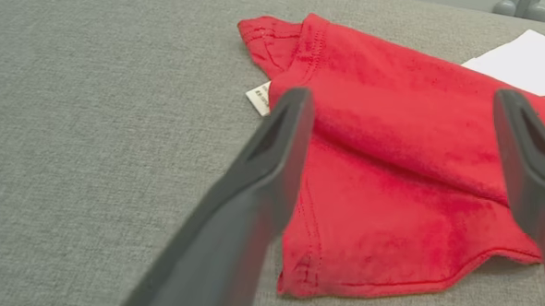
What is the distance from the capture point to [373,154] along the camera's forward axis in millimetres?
245

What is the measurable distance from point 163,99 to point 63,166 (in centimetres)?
6.2

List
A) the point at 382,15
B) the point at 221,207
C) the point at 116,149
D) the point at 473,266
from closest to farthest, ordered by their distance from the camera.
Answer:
the point at 221,207 < the point at 473,266 < the point at 116,149 < the point at 382,15

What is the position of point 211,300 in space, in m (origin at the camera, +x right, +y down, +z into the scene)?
(-0.008, 0.021, 0.072)

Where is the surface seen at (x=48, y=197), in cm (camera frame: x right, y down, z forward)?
(-10.1, 1.9, 24.4)

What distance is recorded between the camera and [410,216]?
0.734 feet

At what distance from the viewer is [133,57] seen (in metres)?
0.315

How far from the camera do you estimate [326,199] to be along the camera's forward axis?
230 millimetres

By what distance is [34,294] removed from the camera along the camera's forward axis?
215 mm

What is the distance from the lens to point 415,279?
208 millimetres

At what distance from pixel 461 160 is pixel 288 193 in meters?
0.169

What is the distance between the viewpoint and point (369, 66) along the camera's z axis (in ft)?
0.924

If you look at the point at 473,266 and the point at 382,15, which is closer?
the point at 473,266

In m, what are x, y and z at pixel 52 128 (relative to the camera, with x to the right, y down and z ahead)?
(-0.114, -0.015, 0.273)

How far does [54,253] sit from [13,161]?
2.39 inches

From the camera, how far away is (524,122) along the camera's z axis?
0.285 ft

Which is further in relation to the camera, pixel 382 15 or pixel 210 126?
pixel 382 15

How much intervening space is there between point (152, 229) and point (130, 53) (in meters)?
0.136

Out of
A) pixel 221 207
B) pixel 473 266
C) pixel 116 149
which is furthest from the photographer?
pixel 116 149

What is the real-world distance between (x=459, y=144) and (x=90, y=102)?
0.211 m

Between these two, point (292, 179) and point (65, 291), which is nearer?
point (292, 179)

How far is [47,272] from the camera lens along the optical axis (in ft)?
0.726

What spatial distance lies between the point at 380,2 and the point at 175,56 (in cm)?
19.2
